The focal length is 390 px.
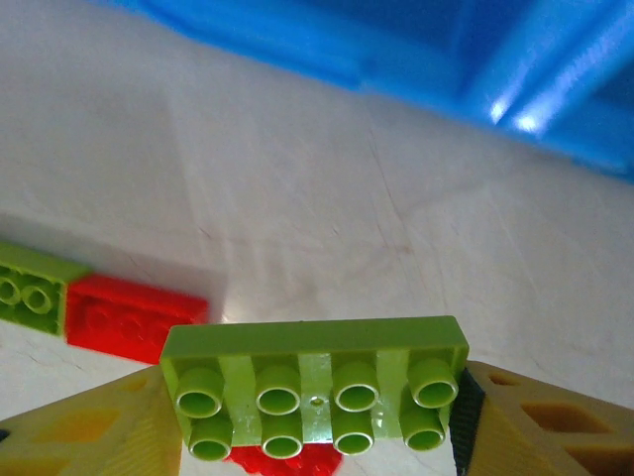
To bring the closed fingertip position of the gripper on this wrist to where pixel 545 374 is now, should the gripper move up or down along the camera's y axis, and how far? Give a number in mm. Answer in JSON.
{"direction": "down", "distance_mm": 32}

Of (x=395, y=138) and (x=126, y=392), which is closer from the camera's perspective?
(x=126, y=392)

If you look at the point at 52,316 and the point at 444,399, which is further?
the point at 52,316

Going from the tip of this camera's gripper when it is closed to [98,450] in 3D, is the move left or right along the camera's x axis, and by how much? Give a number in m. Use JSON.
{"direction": "left", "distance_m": 0.034}

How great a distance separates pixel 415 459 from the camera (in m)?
0.213

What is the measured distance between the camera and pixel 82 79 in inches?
7.07

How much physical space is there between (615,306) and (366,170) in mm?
133

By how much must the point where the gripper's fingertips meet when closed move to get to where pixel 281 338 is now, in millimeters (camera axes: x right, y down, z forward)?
(-8, -14, -10)

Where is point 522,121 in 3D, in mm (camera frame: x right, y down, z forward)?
(59, -33, 109)

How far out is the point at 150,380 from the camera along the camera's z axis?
8.1cm

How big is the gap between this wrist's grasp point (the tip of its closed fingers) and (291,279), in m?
0.103

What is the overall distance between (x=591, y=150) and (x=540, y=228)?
0.223 ft

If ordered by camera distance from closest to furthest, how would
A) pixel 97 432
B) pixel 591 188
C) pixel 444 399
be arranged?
pixel 97 432 → pixel 444 399 → pixel 591 188

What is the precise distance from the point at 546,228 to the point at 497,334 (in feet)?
0.182

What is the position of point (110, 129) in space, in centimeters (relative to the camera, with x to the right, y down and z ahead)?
(-9.6, -5.2, 18.4)

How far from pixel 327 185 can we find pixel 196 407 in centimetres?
11.9

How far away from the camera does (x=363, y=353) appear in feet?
0.265

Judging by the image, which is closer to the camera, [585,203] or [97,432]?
[97,432]

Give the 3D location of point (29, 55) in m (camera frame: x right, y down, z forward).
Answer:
(-0.132, -0.086, 0.179)

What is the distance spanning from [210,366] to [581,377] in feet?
0.635

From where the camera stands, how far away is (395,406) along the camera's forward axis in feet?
0.293

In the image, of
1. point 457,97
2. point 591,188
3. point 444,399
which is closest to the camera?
point 444,399

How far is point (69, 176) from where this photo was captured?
0.192 metres

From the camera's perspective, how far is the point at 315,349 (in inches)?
3.18

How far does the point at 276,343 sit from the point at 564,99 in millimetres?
95

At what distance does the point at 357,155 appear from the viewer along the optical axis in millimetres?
175

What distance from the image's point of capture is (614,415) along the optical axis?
6.6cm
